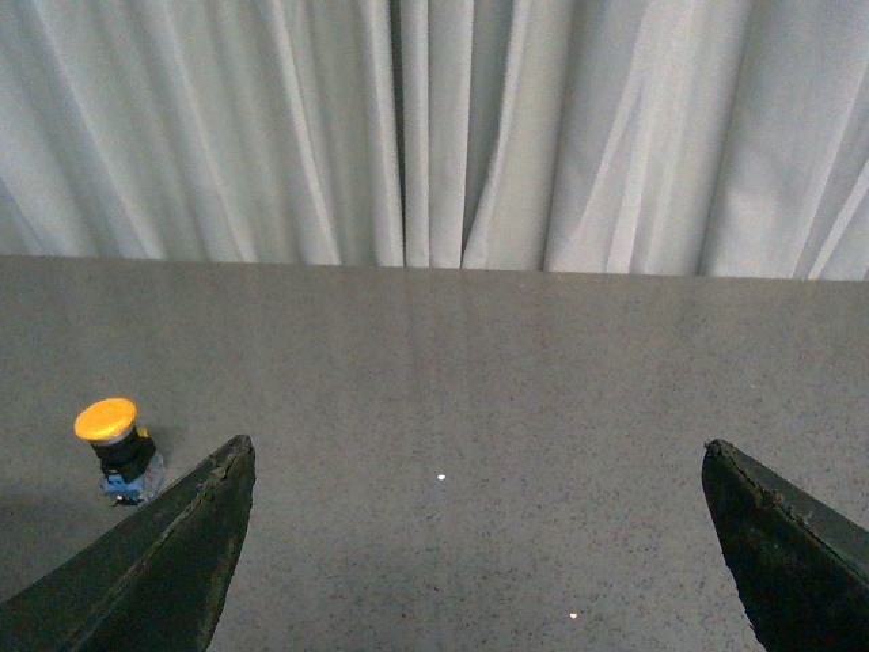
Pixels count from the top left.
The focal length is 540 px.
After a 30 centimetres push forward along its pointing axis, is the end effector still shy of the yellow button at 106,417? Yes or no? No.
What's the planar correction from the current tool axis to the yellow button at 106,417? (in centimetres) left 22.8 and down 15.9
